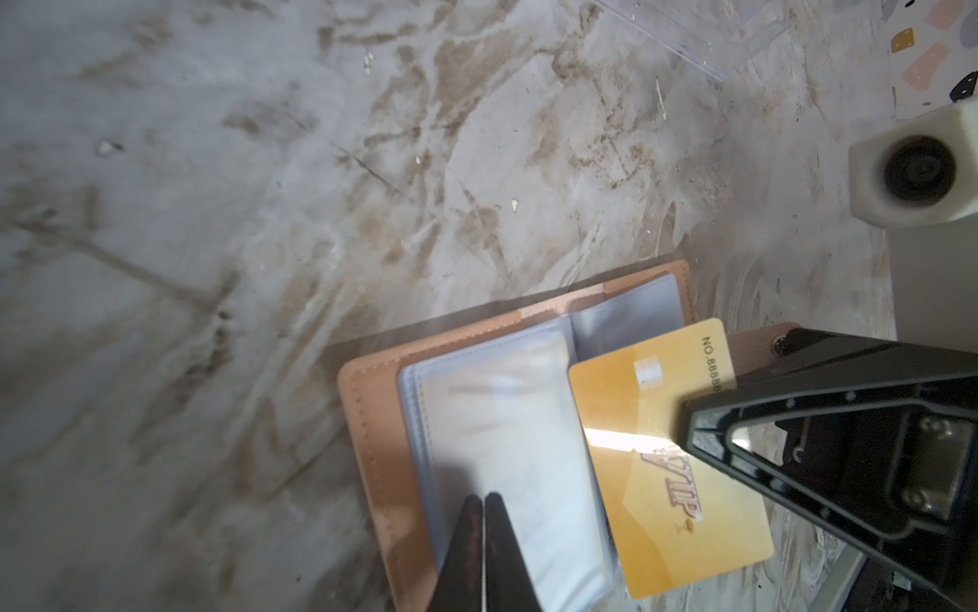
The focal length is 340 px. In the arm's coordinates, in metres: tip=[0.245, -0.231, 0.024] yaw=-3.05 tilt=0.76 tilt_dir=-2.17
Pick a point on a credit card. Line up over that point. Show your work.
Credit card: pixel (655, 477)
Going straight down, the gripper lands at: (460, 495)
Error right in the image ≈ 0.064 m
Error up in the image ≈ 0.001 m
Image right, in the arm's axes = (cos(yaw), sin(yaw)) = (cos(-3.05), sin(-3.05)) = (-0.996, -0.091)
Image up, in the arm's axes = (-sin(yaw), cos(yaw)) = (0.091, -0.996)
Move = error right · image right + error up · image up = 0.064 · (-0.996, -0.091) + 0.001 · (0.091, -0.996) = (-0.064, -0.007) m
Target = tip + move = (0.245, -0.231) + (-0.064, -0.007) = (0.181, -0.238) m
Length of the move = √((-0.064)² + (-0.007)²) = 0.064 m
Lined up to begin with (within 0.02 m)? 0.064 ≥ 0.02, so no
